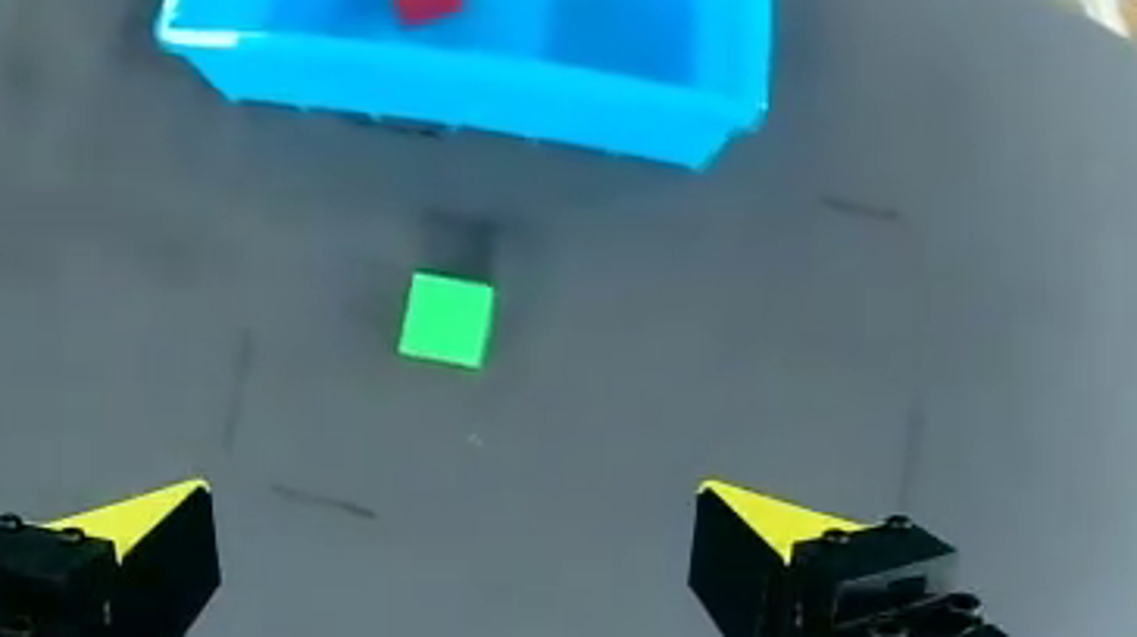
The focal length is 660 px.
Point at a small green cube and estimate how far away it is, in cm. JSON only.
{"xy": [445, 320], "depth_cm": 23.9}
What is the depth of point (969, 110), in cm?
26.9
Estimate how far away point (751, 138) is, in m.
0.274
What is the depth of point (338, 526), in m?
0.255
